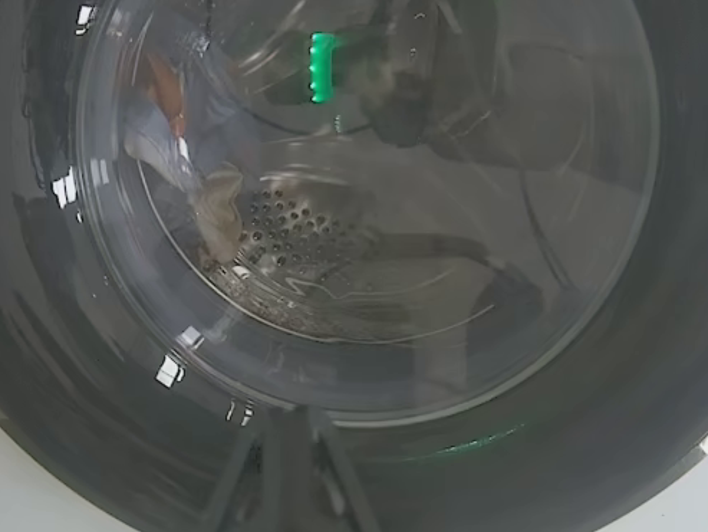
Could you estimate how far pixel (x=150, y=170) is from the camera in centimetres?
39.7 cm
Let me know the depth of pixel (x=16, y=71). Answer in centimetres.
34.3 cm
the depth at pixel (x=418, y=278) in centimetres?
41.2 cm
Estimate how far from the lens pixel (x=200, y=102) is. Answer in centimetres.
39.0 cm
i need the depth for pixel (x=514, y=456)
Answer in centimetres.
39.8 cm
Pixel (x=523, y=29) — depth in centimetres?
36.9 cm
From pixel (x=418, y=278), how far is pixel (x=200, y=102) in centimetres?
15.6 cm
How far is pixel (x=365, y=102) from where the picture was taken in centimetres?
39.0 cm
